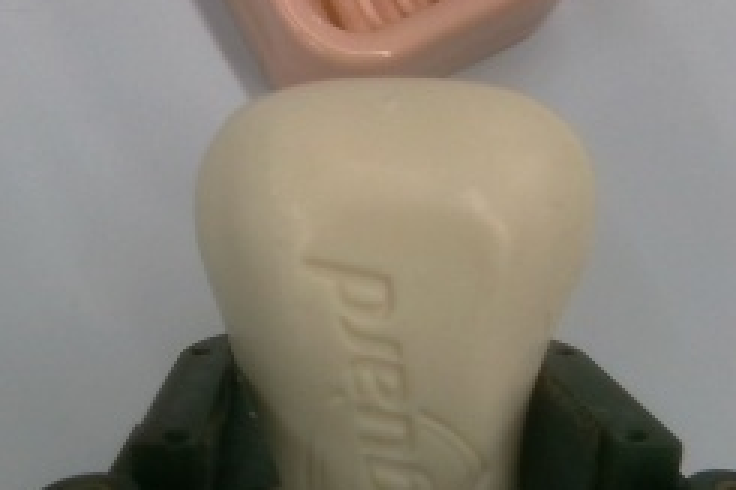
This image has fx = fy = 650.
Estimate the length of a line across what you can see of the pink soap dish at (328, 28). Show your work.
Physical size ≈ 7.3 cm
Opposite edges: (247, 33), (527, 33)
Size in pixels = 527 - 247 = 280 px
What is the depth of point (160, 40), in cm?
16.6
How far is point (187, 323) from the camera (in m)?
0.170
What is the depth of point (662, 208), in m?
0.185
